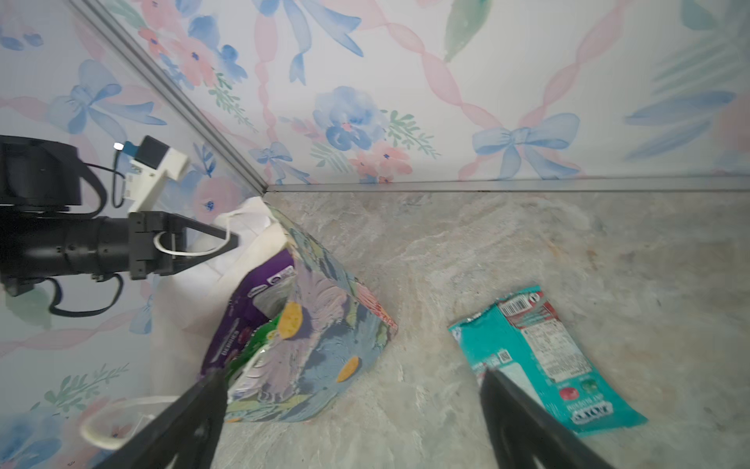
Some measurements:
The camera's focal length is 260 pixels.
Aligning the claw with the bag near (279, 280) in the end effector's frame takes 81mm to the left and 87mm down.
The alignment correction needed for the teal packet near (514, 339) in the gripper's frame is 205mm to the right and 173mm down.
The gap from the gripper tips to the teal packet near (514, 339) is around 322mm.
